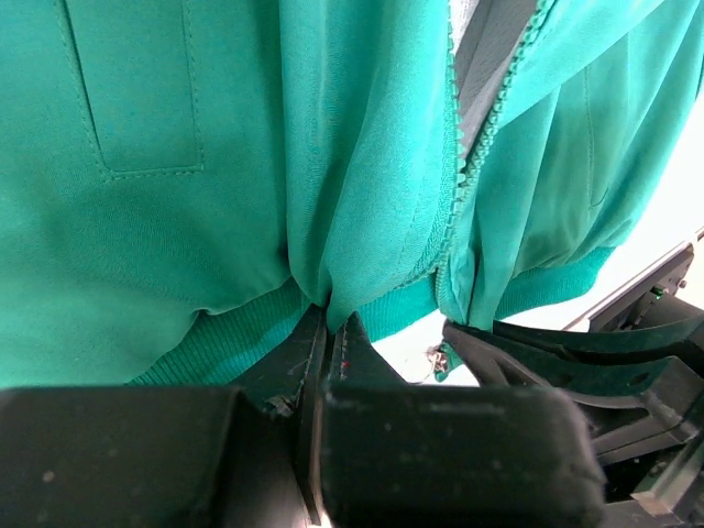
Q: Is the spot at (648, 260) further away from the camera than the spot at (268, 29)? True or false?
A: true
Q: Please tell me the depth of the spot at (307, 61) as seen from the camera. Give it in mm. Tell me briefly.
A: Close to 107 mm.
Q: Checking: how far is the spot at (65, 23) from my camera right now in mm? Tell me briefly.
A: Somewhere near 87 mm.
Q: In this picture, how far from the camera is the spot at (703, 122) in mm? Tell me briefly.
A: About 325 mm from the camera.
